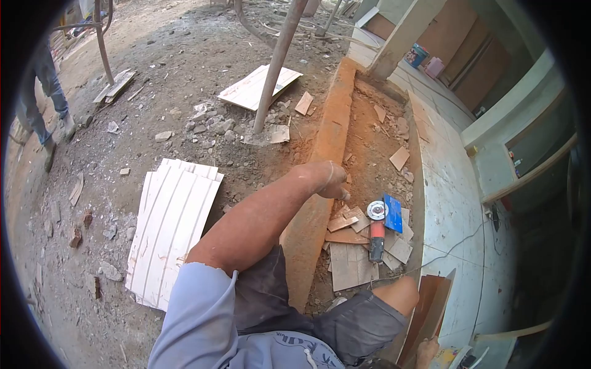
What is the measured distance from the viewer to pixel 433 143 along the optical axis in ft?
3.71

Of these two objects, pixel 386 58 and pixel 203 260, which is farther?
pixel 386 58

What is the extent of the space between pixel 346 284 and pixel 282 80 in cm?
111.9

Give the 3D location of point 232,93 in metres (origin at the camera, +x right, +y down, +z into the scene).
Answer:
(-0.334, -0.506, 0.872)

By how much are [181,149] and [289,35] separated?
0.66 metres

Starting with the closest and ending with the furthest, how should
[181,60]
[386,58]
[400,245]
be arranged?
[400,245]
[181,60]
[386,58]

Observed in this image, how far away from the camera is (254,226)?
0.24m

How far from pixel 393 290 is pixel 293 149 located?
70.3 cm

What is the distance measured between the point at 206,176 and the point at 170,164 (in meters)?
0.17

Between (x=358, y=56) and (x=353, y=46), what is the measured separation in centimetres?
15.5

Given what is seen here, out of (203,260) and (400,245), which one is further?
(400,245)

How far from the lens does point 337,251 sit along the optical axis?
73.9cm

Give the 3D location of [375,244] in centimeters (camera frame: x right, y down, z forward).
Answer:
(32.5, 22.5, 69.8)

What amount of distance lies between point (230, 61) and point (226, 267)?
144.0cm

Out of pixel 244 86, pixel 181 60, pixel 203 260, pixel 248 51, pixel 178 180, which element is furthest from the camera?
pixel 248 51

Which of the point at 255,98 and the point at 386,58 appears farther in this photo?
the point at 386,58

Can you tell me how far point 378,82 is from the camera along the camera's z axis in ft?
4.26

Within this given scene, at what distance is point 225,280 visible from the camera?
21.2 cm

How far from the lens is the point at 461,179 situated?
3.635 ft

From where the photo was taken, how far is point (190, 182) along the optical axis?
0.59 m

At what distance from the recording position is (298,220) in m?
0.65

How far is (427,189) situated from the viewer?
0.89 metres

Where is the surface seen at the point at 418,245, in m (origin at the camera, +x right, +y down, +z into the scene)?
(0.616, 0.284, 0.774)
